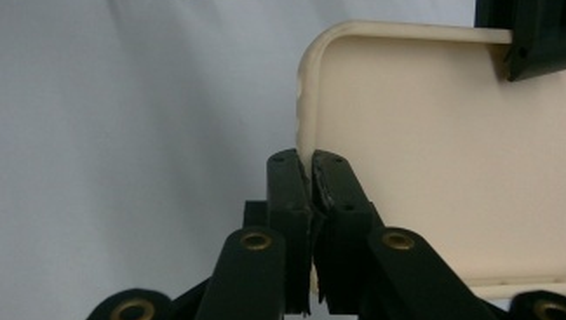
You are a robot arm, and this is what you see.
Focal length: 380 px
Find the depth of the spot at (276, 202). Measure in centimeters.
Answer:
The camera is 7.6 centimetres from the spot at (276, 202).
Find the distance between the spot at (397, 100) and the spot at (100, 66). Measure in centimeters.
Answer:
Estimated: 16.8 centimetres.
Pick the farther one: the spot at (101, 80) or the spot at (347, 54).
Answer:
The spot at (101, 80) is deeper.
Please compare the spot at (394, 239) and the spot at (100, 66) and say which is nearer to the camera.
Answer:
I'd say the spot at (394, 239).
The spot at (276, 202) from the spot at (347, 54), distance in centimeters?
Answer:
~4.0 centimetres
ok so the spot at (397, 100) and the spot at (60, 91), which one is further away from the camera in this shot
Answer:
My answer is the spot at (60, 91).
